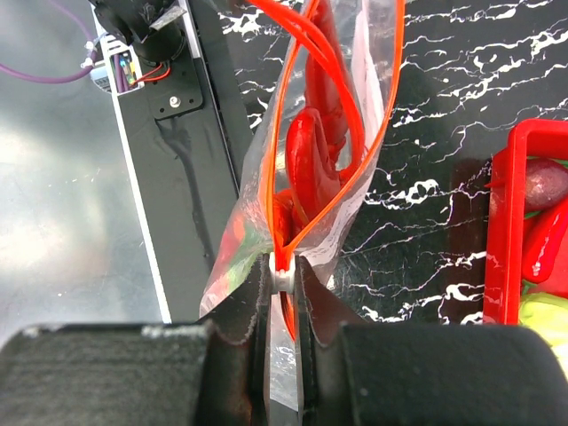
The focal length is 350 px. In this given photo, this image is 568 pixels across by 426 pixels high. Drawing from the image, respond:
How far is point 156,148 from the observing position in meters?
0.450

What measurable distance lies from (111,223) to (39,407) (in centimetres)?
46.3

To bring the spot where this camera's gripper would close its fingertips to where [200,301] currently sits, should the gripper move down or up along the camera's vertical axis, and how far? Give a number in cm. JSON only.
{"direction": "down", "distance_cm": 8.4}

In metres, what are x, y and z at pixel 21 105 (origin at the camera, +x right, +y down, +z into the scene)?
(-0.364, -0.153, 0.470)

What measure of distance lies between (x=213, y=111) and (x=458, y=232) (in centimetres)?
34.4

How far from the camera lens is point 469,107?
43.8cm

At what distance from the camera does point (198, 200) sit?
1.444 feet

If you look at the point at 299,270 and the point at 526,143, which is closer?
the point at 299,270

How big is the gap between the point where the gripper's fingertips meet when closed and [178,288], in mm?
317

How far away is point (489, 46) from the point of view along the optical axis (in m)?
0.445

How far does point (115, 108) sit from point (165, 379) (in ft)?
1.661

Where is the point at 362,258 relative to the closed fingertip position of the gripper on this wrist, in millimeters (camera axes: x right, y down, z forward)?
(93, 32, 275)

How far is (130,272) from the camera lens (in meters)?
0.436

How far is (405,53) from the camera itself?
0.450 meters

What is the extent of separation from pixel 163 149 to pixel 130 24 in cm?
14.8

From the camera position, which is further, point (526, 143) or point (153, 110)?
point (153, 110)

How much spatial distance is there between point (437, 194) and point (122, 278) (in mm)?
407

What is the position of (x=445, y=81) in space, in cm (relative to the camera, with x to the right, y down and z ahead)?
(20.2, -17.4, 44.3)

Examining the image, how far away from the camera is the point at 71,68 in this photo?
1.549 feet

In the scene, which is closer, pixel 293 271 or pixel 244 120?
pixel 293 271

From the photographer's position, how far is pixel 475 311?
0.410 meters

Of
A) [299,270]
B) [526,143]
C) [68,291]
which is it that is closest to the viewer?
[299,270]

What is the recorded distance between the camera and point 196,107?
0.449 meters

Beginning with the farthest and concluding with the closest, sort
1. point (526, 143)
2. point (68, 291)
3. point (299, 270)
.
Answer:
1. point (68, 291)
2. point (526, 143)
3. point (299, 270)

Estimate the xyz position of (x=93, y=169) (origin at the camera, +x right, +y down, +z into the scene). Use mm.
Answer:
(-255, -62, 454)

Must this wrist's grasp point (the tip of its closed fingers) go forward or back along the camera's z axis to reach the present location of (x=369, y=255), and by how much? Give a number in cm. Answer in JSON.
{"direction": "forward", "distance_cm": 27.5}

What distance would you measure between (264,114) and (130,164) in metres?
0.186
